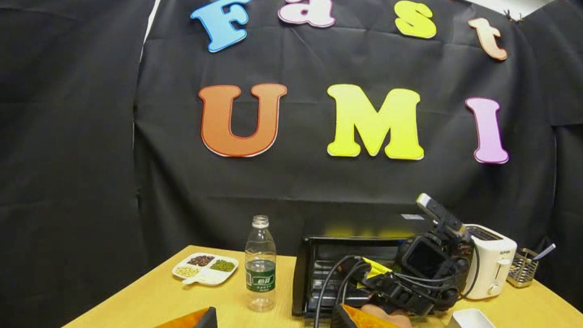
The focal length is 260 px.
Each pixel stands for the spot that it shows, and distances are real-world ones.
What is the direct line distance between pixel x=352, y=32 and pixel x=235, y=248?
Answer:
~1.000 m
What's the z-distance of the white toaster from the camera?
Answer:
~0.389 m
distance camera pixel x=167, y=195
Answer:
~0.855 m
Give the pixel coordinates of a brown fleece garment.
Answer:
not found
